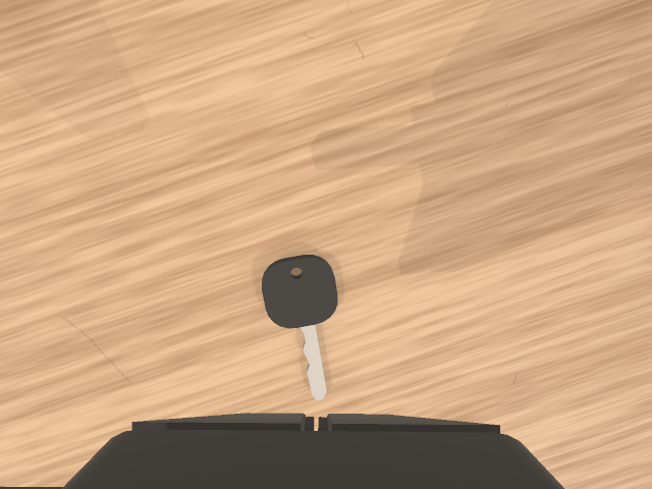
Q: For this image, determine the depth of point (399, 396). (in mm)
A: ~205 millimeters
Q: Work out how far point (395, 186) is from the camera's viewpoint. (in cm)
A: ~17.9 centimeters
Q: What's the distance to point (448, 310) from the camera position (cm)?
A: ~19.5 centimeters
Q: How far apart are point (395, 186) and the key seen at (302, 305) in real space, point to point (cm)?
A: ~5.0 centimeters
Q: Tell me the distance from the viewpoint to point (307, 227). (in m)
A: ~0.180 meters
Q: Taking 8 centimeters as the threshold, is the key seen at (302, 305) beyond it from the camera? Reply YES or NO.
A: YES
